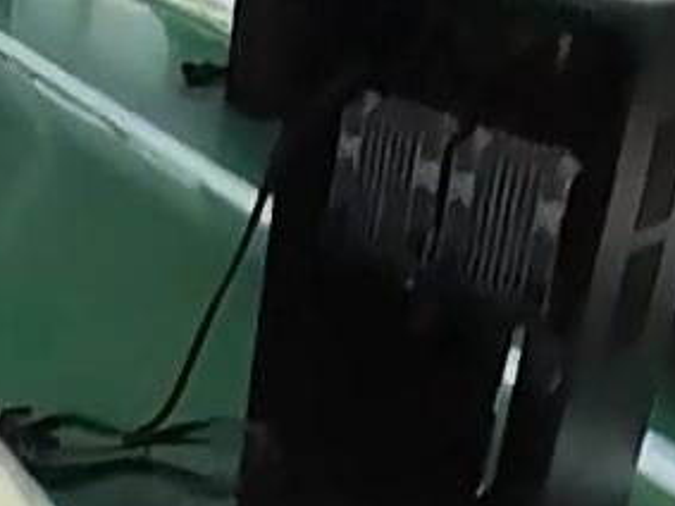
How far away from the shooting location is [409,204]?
2.274ft

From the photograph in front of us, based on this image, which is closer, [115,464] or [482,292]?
[482,292]

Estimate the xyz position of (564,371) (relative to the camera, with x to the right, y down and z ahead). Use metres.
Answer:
(0.110, 0.057, 0.654)

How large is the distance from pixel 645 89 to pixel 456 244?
0.455ft

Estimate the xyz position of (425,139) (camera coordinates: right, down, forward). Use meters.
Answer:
(0.045, -0.057, 0.685)

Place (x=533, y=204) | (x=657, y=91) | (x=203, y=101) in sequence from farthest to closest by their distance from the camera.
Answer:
(x=203, y=101)
(x=533, y=204)
(x=657, y=91)

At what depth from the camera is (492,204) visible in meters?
0.674

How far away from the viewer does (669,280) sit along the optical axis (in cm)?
70.9

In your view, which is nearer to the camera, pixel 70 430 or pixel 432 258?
pixel 432 258

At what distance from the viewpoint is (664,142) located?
0.628m

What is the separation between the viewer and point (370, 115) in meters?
0.695

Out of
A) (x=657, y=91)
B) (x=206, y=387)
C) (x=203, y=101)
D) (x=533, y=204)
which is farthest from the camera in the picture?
(x=203, y=101)

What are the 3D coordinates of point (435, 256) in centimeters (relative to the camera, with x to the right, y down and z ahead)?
(5.1, 0.2, 70.6)

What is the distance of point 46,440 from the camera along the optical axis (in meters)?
0.830

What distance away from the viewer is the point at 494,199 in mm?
673

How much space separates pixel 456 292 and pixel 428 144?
78mm

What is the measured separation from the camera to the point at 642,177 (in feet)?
2.054

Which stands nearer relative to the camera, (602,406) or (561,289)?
(561,289)

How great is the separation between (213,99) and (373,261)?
125.6cm

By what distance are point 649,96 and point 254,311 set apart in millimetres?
242

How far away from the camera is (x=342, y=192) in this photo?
29.38 inches

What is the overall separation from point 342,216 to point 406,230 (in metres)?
0.050

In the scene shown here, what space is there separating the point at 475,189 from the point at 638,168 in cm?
9.0
